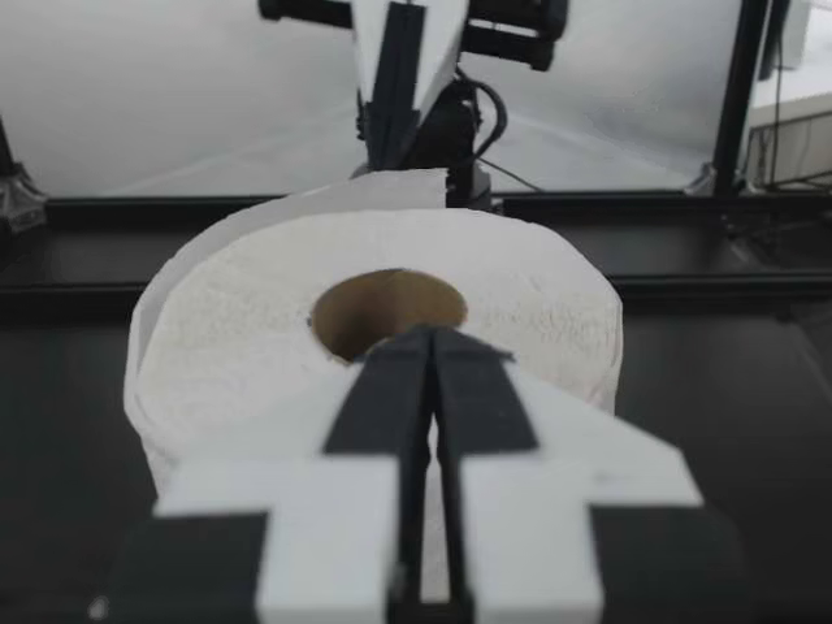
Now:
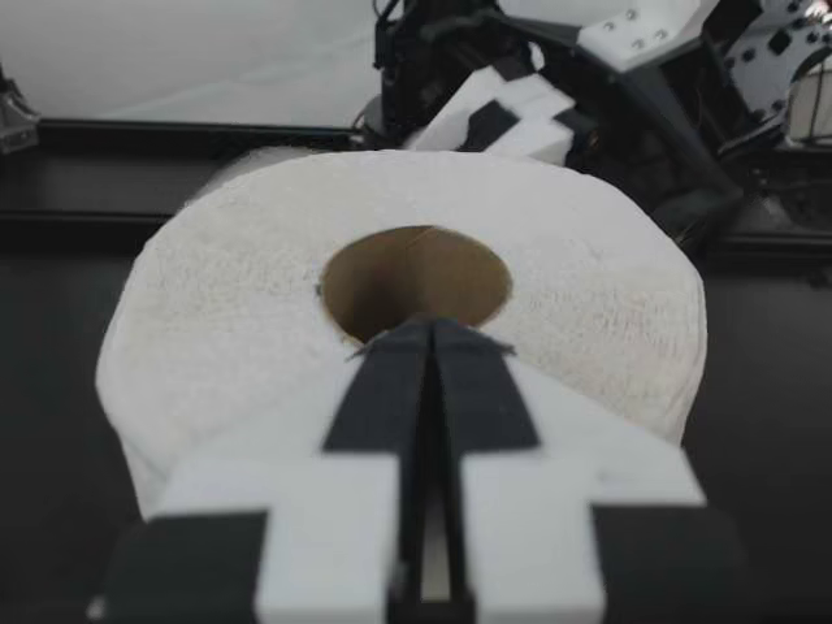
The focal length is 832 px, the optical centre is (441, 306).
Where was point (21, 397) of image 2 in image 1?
[36, 457]
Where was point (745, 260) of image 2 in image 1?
[716, 300]
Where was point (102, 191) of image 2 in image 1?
[106, 264]
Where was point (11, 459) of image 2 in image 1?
[28, 515]
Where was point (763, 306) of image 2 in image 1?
[734, 341]
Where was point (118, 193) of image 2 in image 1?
[122, 264]
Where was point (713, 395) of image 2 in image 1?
[689, 426]
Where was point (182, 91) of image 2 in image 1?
[180, 167]
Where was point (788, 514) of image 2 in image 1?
[764, 532]
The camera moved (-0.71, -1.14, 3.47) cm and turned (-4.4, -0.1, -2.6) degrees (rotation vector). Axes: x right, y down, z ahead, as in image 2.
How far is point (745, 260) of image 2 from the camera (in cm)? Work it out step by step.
Same point in image 1: (716, 300)
Lens distortion: small
With the camera's turn undone = (716, 300) rotated by (4.4, 0.1, 2.6) degrees = (720, 249)
Parallax in x = 720 - 745 = -25 px
Pixels from centre = 720 - 441 = 279 px
Depth = (focal length * move right - pixels from centre * move ahead) / parallax = (832 * (-0.71) - 279 * 3.47) / (-25) = (-590.72 - 968.13) / (-25) = -1558.85 / (-25) = 62.4 cm
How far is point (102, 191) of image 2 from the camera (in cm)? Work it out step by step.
Same point in image 1: (106, 264)
Lens distortion: small
With the camera's turn undone = (106, 264) rotated by (4.4, 0.1, 2.6) degrees = (109, 184)
Parallax in x = 109 - 102 = 7 px, too small to triangulate
Estimated depth ≈ 68.7 cm
